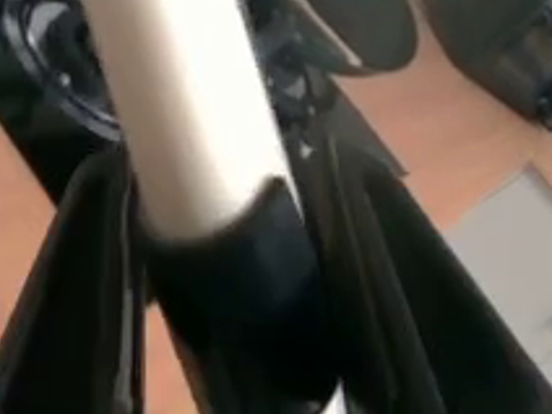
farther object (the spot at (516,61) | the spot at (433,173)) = spot at (516,61)
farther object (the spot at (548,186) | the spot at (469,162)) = spot at (548,186)
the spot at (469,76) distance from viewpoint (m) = 1.8
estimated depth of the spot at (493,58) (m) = 1.8
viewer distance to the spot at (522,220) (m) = 1.7
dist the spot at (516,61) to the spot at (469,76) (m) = 0.1
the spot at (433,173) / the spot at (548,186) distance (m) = 0.6
